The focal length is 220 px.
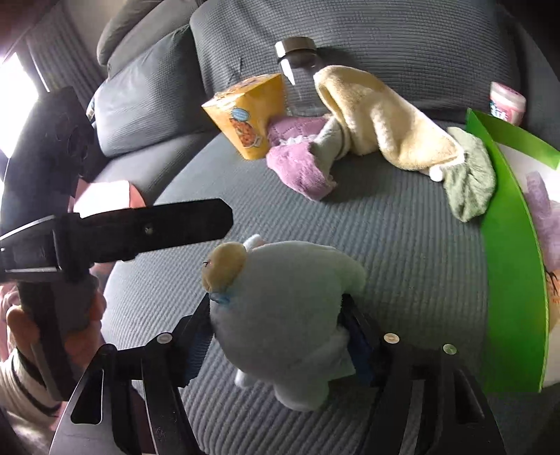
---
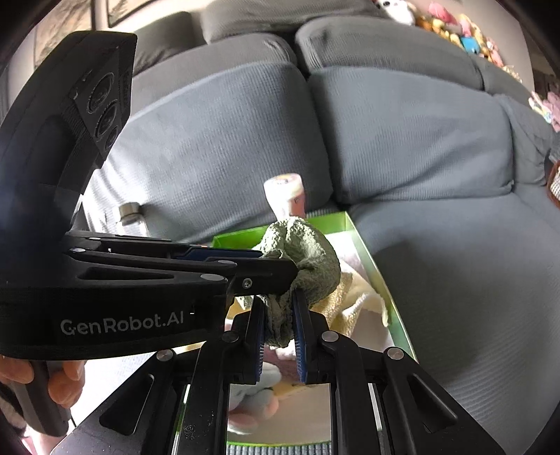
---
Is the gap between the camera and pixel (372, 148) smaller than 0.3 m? no
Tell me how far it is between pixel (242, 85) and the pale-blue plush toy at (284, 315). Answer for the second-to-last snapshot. about 0.306 m
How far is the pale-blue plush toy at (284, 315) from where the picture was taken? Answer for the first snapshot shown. about 0.089 m
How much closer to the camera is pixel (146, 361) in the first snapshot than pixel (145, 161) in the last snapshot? 0.336 m
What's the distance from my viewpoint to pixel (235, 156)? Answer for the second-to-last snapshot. about 0.351 m
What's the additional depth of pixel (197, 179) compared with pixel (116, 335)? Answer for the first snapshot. about 0.142 m
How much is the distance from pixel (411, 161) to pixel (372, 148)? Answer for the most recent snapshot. about 0.099 m
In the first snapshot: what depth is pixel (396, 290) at about 0.148 m
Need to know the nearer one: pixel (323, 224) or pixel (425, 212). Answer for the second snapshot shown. pixel (323, 224)
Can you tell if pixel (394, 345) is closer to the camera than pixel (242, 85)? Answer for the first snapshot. yes
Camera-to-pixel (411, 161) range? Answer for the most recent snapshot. about 0.398 m
